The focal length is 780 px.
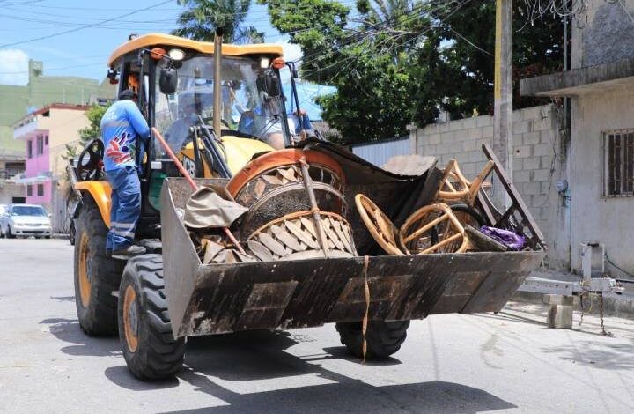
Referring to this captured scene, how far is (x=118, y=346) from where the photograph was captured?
7.80 m

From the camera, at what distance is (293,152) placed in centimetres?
565

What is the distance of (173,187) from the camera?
19.7 ft

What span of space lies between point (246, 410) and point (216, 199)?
4.94ft

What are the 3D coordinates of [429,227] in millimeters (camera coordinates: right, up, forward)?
(835, -154, 5773)

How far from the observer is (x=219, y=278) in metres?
4.77

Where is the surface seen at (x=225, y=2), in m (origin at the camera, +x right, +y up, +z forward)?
(-3.66, 8.21, 31.16)

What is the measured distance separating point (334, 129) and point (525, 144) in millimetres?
11417

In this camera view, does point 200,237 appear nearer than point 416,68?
Yes

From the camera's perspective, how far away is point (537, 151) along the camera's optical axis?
569 inches

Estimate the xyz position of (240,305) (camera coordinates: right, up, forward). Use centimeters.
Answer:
(-50, -64, 505)

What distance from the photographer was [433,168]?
5.90 meters

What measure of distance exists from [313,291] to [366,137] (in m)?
18.2

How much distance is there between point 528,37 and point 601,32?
117 inches

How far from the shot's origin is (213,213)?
5.29 meters

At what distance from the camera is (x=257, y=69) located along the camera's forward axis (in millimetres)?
8383

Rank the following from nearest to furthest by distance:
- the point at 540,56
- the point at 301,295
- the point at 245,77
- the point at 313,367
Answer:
the point at 301,295 → the point at 313,367 → the point at 245,77 → the point at 540,56

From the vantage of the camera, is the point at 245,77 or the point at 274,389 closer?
the point at 274,389

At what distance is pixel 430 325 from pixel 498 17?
5.64 metres

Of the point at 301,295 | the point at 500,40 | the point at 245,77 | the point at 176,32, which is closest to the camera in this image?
the point at 301,295

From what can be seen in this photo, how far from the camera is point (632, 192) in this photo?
12.7 m

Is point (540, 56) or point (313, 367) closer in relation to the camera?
point (313, 367)

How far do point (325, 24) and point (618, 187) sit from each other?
12.4m
